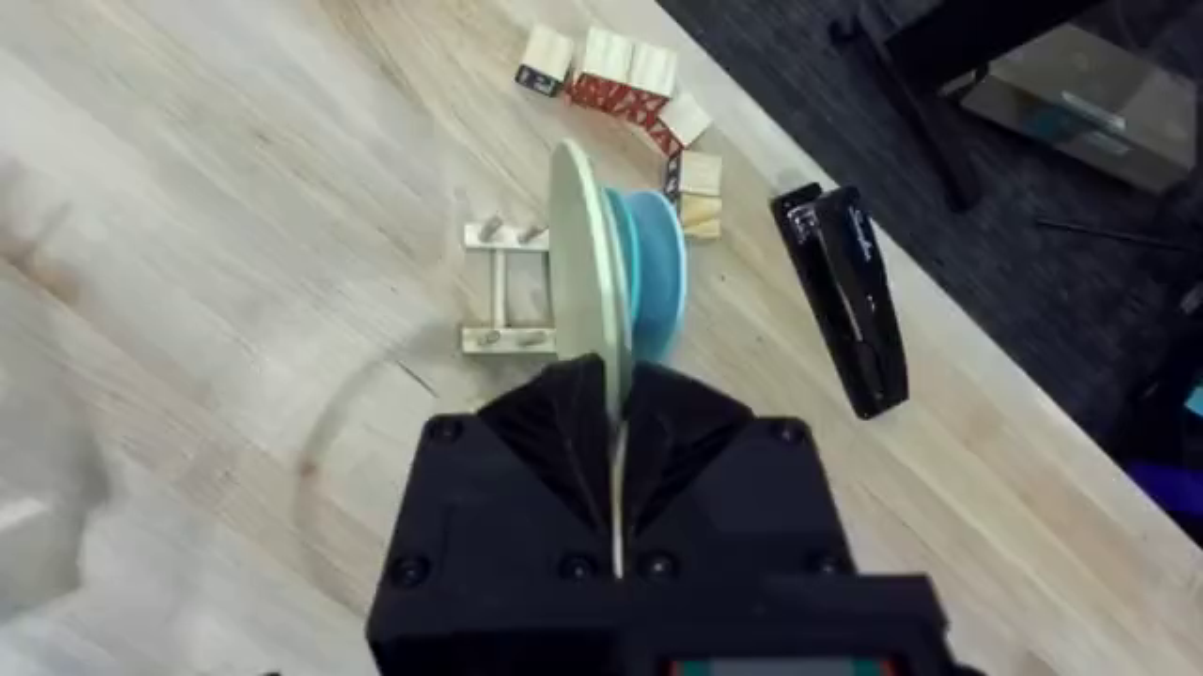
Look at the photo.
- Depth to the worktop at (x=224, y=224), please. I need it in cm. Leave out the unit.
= 41.6
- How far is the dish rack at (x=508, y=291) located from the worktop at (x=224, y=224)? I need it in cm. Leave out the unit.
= 17.6
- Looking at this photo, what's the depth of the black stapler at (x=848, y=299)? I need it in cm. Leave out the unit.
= 49.5
